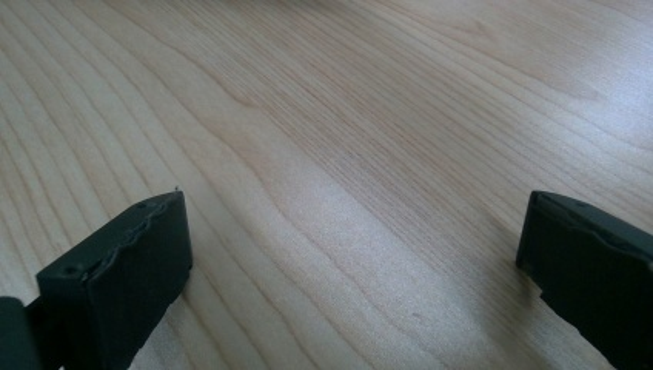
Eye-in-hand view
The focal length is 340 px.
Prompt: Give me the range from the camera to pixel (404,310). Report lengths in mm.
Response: 89 mm.

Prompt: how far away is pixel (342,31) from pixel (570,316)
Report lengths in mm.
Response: 121 mm.

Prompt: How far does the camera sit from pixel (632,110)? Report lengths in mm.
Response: 119 mm.

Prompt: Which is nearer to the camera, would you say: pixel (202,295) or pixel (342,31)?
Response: Pixel (202,295).

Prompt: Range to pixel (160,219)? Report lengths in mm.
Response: 69 mm.

